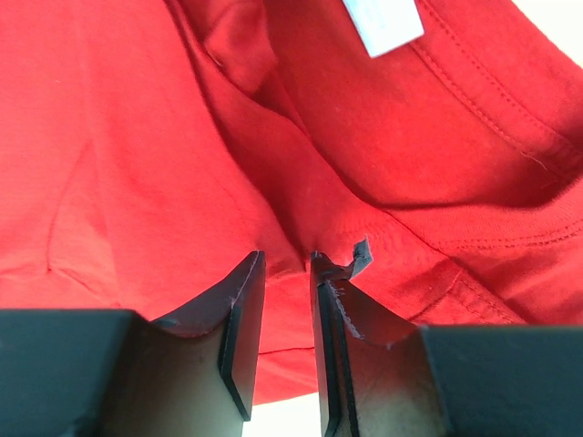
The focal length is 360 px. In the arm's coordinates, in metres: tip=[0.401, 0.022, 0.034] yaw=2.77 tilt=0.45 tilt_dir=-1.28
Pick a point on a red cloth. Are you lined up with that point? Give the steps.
Red cloth: at (183, 136)
Where the gripper would land: (287, 258)
Error right in the image ≈ -0.041 m
Error up in the image ≈ 0.050 m
Image right, in the arm's axes = (cos(yaw), sin(yaw)) = (cos(2.77), sin(2.77)) = (-0.932, 0.363)
Image up, in the arm's axes = (-sin(yaw), cos(yaw)) = (-0.363, -0.932)
Move = error right * image right + error up * image up = -0.041 * (-0.932, 0.363) + 0.050 * (-0.363, -0.932) = (0.020, -0.061) m
Goal = tip + move = (0.401, 0.022) + (0.020, -0.061) = (0.421, -0.039) m
Length of the move = sqrt(0.020^2 + (-0.061)^2) = 0.064 m
Lined up (within 0.02 m)? 0.064 >= 0.02, so no
